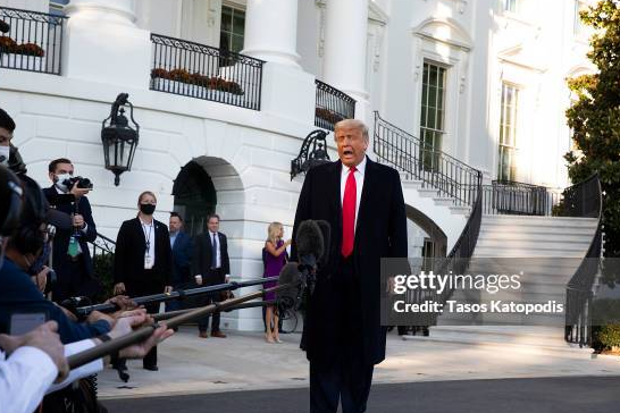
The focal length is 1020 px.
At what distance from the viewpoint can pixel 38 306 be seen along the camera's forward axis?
11.0ft

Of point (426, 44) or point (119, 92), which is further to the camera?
point (426, 44)

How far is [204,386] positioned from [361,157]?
413 cm

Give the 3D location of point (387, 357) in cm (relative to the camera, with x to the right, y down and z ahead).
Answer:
(109, 212, 1423)

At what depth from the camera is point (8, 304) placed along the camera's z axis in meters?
3.29

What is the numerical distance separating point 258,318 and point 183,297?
48.0ft

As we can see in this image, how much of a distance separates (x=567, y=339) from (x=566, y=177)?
14.0 metres

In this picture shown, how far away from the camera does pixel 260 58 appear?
19.5 metres

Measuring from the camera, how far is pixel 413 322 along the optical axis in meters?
18.3

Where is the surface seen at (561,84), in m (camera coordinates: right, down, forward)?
(7.56, -3.67, 30.69)

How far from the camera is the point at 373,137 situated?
24.6 meters

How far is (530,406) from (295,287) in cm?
573

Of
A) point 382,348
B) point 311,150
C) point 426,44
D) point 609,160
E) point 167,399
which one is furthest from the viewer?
point 426,44

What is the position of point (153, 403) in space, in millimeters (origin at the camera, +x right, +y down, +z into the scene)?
(-1345, 1697, 8795)

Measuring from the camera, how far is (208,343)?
49.4 feet

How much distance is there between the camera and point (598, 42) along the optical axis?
23307mm

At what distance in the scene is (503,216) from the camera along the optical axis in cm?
2425

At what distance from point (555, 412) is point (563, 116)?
2278 centimetres

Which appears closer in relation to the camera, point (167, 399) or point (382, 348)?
point (382, 348)

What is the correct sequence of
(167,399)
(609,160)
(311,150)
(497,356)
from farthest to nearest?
(609,160)
(311,150)
(497,356)
(167,399)

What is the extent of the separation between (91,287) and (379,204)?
3.16 meters

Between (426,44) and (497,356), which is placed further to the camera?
(426,44)

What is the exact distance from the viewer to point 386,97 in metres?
26.6
